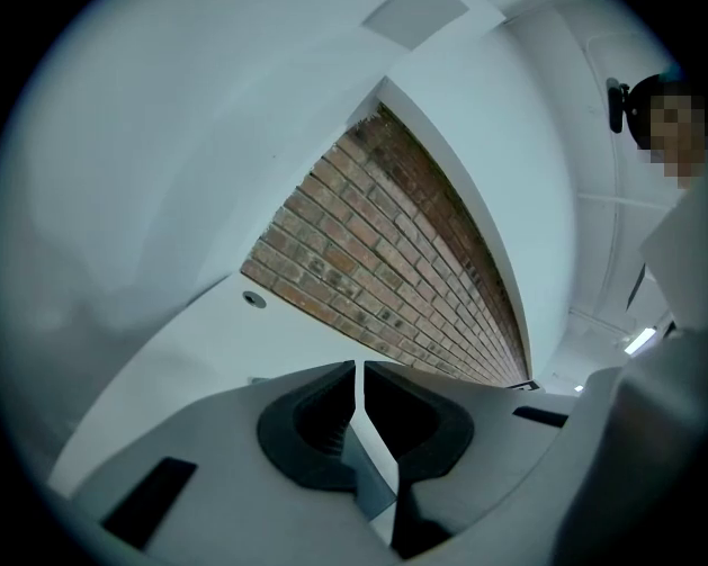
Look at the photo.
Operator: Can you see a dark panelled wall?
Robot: No.
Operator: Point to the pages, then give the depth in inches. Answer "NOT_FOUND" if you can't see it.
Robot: NOT_FOUND
